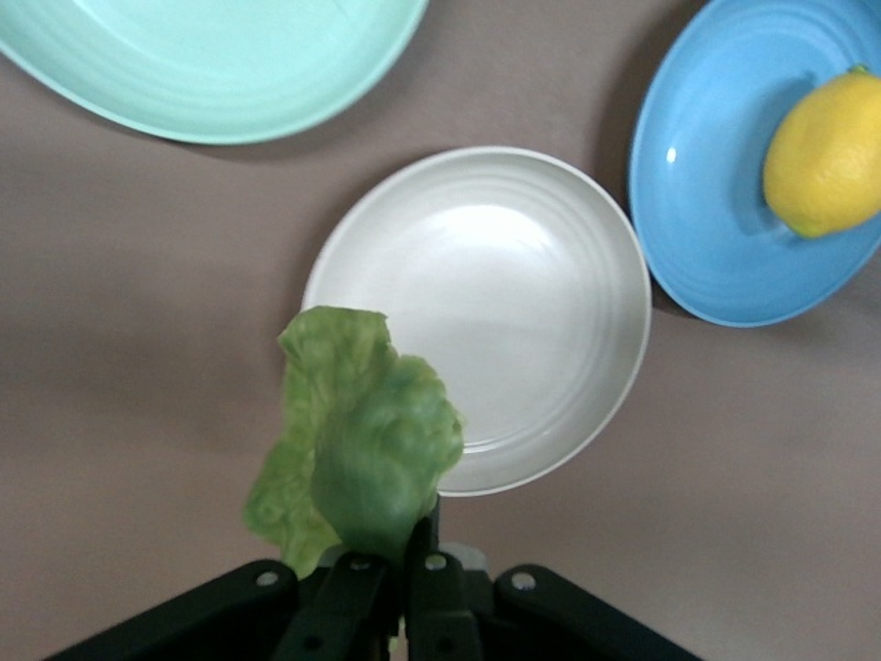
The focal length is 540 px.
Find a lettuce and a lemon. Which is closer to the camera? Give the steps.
Lettuce: at (365, 448), depth ≈ 12.6 cm
Lemon: at (821, 175), depth ≈ 27.6 cm
Comparison: 12.6 < 27.6
Answer: lettuce
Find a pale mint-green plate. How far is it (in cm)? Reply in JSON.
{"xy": [209, 72], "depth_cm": 23.1}
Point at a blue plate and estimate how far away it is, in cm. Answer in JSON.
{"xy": [745, 61], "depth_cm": 29.2}
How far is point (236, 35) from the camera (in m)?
0.230
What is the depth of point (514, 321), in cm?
31.0
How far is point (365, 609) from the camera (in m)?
0.096
